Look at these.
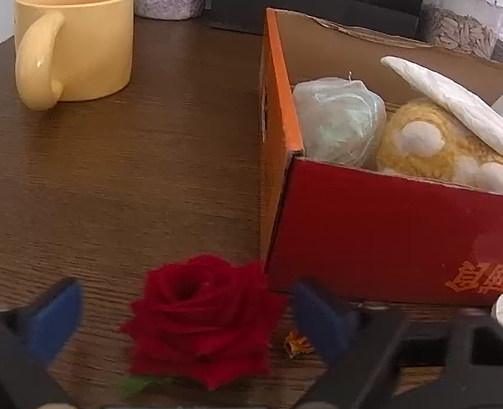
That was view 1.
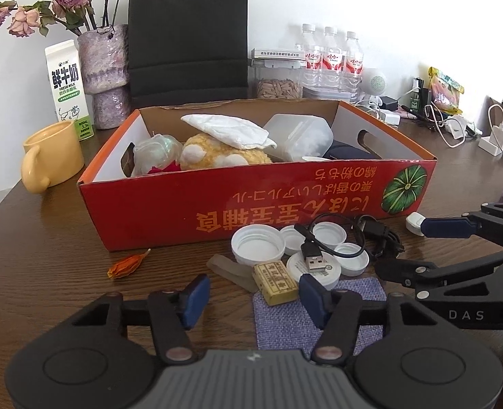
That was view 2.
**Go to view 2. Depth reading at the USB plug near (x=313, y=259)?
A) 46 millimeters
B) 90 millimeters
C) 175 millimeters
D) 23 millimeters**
C) 175 millimeters

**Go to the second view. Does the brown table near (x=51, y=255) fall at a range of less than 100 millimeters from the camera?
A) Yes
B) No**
B) No

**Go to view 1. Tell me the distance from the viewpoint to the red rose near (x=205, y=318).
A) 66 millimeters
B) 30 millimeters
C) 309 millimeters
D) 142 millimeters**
D) 142 millimeters

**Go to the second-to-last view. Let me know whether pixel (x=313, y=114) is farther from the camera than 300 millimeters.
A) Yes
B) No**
B) No

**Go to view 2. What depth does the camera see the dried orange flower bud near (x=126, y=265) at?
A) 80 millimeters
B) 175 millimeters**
B) 175 millimeters

